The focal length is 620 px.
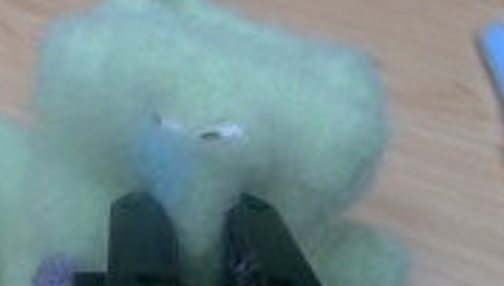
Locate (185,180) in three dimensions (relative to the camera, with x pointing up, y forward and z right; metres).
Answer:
(-0.005, 0.088, -0.010)

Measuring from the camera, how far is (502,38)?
28.0 cm

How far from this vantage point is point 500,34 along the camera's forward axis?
11.04 inches

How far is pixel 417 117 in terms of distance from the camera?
257mm

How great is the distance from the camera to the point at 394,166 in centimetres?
24.2

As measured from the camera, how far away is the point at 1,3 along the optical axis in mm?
260

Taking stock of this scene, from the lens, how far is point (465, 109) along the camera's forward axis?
0.26 metres

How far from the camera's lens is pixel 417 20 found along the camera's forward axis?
287 mm

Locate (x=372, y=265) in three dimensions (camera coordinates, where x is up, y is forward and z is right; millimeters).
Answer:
(-36, 187, 34)

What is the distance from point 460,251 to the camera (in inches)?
8.89

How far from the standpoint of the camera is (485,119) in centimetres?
26.1

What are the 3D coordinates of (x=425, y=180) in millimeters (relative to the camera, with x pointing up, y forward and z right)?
(-14, 240, 62)
